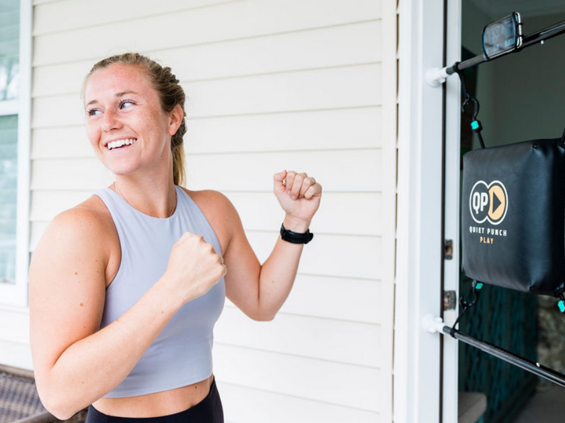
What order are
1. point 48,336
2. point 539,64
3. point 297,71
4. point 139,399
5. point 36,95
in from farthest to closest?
point 539,64 → point 36,95 → point 297,71 → point 139,399 → point 48,336

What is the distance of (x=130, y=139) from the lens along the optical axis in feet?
3.85

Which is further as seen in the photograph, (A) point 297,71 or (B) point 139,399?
(A) point 297,71

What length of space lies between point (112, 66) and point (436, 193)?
3.18ft

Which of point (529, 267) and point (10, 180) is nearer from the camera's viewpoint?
point (529, 267)

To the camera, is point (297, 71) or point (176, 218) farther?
point (297, 71)

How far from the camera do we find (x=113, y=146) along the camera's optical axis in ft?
3.85

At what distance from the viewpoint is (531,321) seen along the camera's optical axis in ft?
13.1

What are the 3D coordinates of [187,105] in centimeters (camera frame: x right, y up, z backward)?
(-36, 40, -210)

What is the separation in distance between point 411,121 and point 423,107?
6cm

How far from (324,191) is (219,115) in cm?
53

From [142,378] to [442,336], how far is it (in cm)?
94

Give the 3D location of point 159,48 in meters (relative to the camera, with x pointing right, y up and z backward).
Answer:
(-0.48, 0.64, -2.17)

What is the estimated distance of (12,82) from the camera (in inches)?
107

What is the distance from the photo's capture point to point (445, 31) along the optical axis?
64.8 inches

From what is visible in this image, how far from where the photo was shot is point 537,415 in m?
3.42

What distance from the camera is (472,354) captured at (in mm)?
2462

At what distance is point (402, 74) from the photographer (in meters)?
1.62

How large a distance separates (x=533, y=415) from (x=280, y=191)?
291 cm

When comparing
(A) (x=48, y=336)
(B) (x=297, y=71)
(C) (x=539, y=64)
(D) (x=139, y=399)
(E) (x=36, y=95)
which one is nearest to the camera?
(A) (x=48, y=336)

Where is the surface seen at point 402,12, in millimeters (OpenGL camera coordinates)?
(355, 589, -1614)

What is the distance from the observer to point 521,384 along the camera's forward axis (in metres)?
3.59

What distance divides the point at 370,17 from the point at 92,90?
91cm
